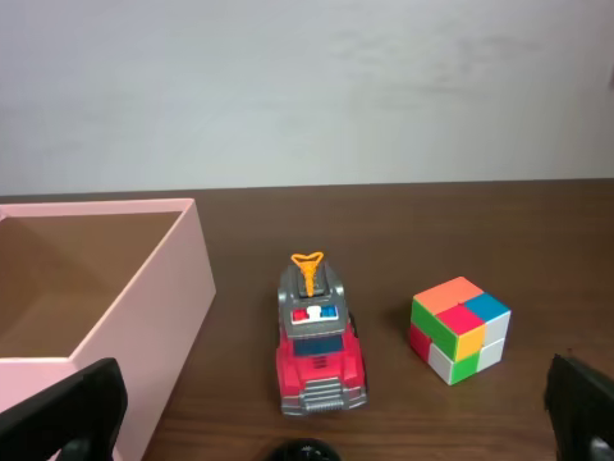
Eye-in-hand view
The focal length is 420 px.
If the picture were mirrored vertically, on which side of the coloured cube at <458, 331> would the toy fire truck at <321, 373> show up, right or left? left
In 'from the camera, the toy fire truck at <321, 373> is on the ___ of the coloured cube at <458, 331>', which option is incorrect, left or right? right
